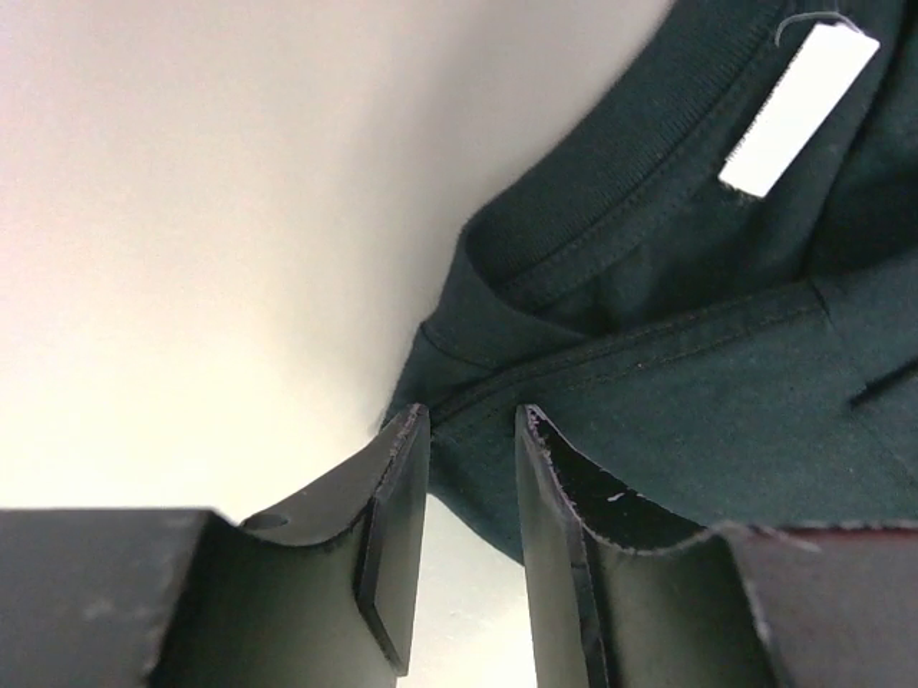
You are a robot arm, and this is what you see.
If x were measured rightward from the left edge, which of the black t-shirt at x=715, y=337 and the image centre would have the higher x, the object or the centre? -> The object.
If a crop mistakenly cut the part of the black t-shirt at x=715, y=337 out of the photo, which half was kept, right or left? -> Left.
